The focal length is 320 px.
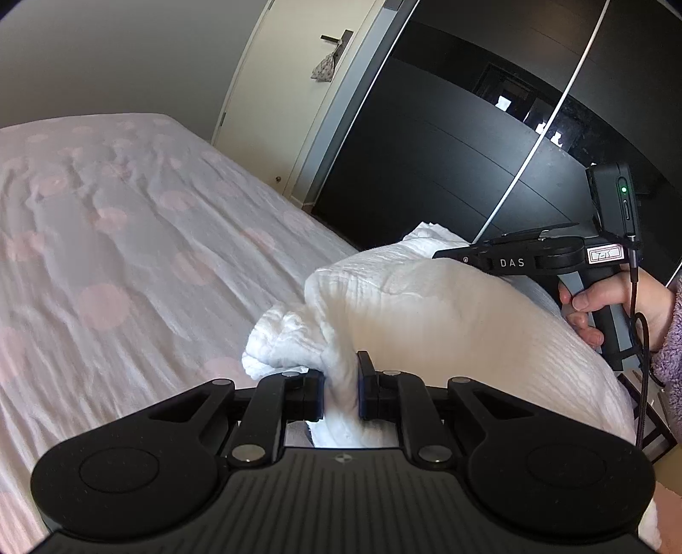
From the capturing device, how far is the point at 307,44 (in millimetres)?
1527

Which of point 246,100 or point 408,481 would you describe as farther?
point 246,100

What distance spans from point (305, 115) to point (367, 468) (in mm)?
2003

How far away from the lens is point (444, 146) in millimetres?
1389

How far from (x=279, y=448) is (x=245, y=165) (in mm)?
2341

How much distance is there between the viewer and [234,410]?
8.7 centimetres

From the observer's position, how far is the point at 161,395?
0.273m

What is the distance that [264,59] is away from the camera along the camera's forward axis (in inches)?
66.35

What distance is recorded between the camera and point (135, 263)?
38.3cm

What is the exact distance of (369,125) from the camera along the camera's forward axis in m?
1.588

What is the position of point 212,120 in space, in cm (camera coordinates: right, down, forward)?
(-93.2, -115.6, 192.6)

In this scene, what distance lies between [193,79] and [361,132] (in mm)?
1131

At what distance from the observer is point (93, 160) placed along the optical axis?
1.702ft

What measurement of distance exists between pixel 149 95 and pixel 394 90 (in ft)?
4.599

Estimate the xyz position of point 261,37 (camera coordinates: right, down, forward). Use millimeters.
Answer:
(-542, -1646, 1615)

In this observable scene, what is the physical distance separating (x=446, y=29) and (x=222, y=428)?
1763 millimetres

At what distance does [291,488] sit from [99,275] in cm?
42.8

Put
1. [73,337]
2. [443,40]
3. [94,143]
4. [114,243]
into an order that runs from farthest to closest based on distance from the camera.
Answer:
[443,40], [94,143], [114,243], [73,337]

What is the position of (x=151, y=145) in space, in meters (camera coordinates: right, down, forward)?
(-0.523, -0.372, 0.693)

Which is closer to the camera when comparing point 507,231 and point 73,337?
point 73,337

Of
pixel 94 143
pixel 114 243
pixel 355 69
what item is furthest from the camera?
pixel 355 69

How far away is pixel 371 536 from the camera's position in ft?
0.128
